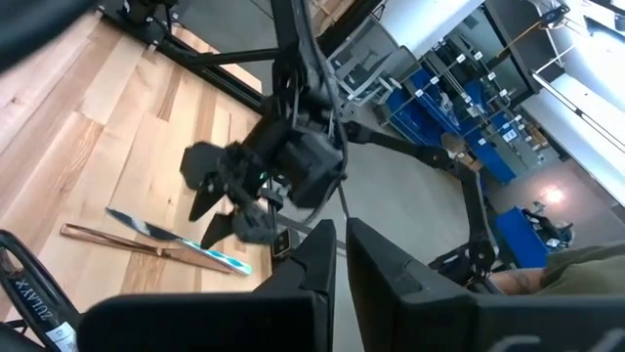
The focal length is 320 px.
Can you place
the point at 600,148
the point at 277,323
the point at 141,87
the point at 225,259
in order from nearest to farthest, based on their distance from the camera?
the point at 277,323 → the point at 225,259 → the point at 141,87 → the point at 600,148

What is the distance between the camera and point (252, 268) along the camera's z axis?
534 mm

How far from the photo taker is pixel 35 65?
18.49 inches

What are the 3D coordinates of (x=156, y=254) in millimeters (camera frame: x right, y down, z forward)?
(-216, 103, 430)

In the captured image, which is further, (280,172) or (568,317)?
(280,172)

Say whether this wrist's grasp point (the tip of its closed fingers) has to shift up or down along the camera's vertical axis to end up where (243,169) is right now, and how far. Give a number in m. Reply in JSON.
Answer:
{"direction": "up", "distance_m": 0.031}

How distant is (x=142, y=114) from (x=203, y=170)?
286mm

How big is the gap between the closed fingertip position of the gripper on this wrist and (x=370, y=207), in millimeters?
2979

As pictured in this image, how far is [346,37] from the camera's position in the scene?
74.5 cm

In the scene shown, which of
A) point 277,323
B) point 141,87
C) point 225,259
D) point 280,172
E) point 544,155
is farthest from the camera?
point 544,155

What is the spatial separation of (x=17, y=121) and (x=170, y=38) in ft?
1.39

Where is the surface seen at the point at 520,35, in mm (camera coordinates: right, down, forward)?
(3009, -2096, 4576)

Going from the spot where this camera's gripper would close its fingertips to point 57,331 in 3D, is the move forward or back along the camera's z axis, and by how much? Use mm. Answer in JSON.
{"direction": "forward", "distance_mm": 104}

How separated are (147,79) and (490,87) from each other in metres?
5.33

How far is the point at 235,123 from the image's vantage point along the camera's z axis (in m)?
0.76

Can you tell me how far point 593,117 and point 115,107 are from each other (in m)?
5.69

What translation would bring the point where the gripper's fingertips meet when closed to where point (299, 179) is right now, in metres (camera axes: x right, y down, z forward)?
(-0.027, -0.019, 0.248)

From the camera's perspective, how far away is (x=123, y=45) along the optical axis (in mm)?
636

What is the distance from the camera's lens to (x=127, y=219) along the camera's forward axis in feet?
1.41

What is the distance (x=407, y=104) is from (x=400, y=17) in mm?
1363

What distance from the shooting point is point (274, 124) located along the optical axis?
0.38m

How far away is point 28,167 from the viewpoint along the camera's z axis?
14.98 inches

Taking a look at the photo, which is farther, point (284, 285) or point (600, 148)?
point (600, 148)

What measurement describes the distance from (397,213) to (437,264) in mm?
749

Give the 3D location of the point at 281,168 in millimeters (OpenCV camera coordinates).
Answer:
(-39, -12, 377)

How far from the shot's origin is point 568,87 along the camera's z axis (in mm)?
4639

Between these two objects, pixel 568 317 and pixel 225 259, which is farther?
pixel 225 259
